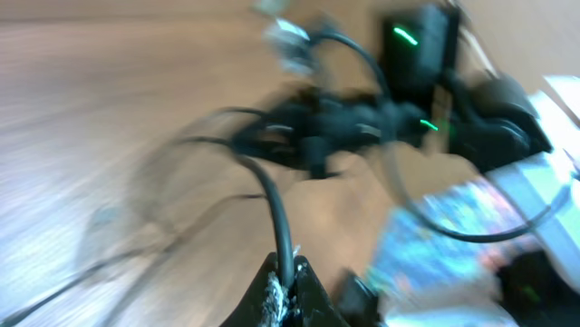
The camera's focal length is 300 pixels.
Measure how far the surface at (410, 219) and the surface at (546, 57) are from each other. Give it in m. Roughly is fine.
0.61 m

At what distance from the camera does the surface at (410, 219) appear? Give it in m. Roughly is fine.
1.07 m

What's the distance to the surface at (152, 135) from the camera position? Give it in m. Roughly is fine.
0.53 m

